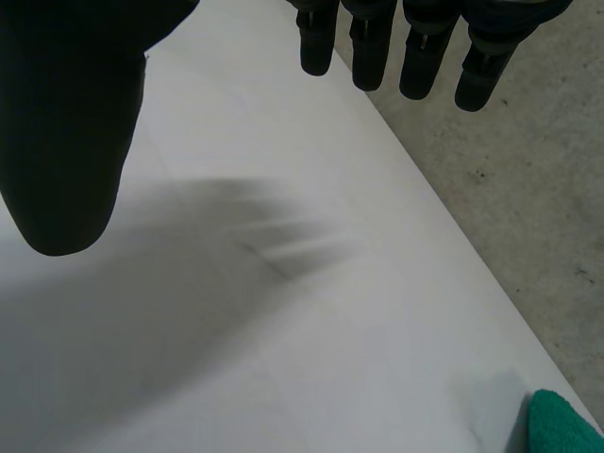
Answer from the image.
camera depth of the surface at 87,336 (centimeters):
13.1
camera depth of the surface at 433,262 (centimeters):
42.5
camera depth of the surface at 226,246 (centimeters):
20.6
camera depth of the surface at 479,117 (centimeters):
60.3
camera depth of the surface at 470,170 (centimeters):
61.9
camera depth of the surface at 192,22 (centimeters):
33.8
